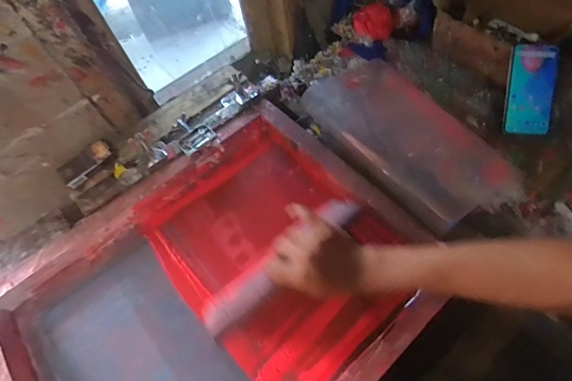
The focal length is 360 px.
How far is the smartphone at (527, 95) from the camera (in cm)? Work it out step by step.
Opposite edges: (537, 44), (524, 134)
Actual size across the line of sight ≈ 15.6 cm
Size in pixels = √((537 - 524)² + (134 - 44)²) = 91 px
Depth = focal length · actual size / size in pixels = 360 · 15.6 / 91 = 61.7 cm
